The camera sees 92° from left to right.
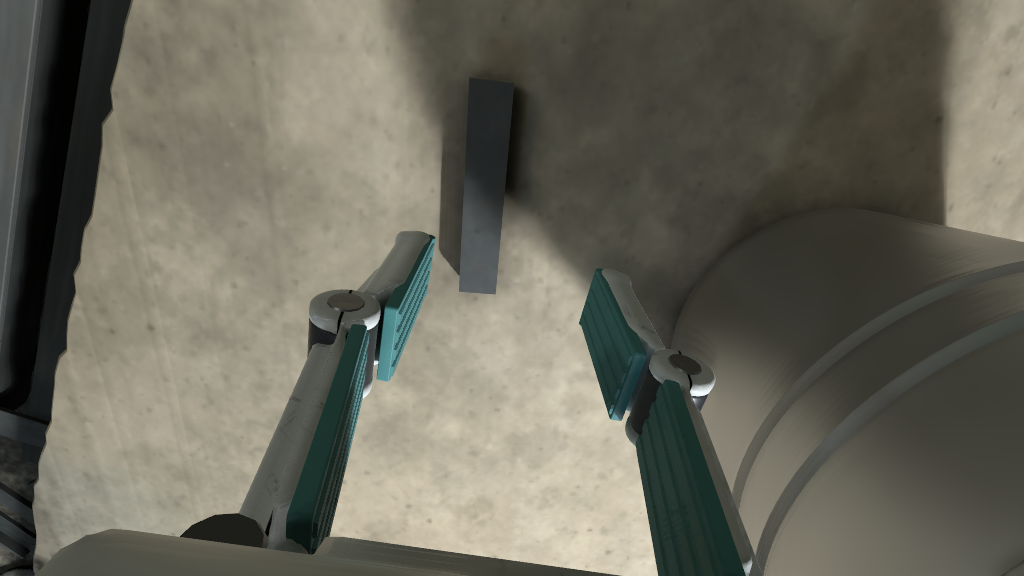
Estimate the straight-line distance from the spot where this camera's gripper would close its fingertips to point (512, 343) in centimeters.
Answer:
20.3

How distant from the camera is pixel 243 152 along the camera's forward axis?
1.022 ft

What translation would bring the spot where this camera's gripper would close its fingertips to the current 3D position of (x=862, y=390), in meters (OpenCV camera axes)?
(0.135, 0.034, 0.018)

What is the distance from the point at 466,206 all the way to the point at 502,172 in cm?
3.0

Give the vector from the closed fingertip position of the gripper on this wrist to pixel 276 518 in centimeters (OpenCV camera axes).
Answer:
(-3.3, 2.8, -10.0)

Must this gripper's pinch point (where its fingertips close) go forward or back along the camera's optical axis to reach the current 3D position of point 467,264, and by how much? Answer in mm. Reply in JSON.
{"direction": "forward", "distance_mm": 147}

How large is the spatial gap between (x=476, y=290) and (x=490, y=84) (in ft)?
0.412

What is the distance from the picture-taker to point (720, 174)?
328 millimetres

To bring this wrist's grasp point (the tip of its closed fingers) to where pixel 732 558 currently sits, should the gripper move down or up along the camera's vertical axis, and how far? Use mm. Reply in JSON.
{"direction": "down", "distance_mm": 39}

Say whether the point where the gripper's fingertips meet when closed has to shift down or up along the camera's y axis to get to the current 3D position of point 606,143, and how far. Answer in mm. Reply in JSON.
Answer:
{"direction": "up", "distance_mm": 97}

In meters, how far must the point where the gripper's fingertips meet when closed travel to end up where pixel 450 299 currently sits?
0.189

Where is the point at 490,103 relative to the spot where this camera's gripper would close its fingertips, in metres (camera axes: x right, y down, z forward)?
(-0.012, -0.109, 0.109)

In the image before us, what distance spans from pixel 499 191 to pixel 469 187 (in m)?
0.018

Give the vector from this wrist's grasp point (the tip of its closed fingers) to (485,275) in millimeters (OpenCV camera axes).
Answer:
(-17, -13, 151)

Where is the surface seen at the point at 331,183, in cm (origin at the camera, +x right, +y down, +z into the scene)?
(-11.6, -6.7, 32.1)

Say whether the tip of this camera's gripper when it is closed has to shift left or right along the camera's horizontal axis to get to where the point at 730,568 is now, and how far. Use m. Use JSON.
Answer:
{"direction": "right", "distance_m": 0.035}

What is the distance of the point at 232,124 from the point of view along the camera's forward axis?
12.00 inches

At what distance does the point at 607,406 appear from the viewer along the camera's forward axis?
0.146m

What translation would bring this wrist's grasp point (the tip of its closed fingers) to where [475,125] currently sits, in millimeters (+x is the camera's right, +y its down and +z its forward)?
(-20, -98, 114)

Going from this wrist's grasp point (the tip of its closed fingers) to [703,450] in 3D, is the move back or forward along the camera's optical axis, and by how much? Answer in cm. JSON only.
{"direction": "back", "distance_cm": 6.9}
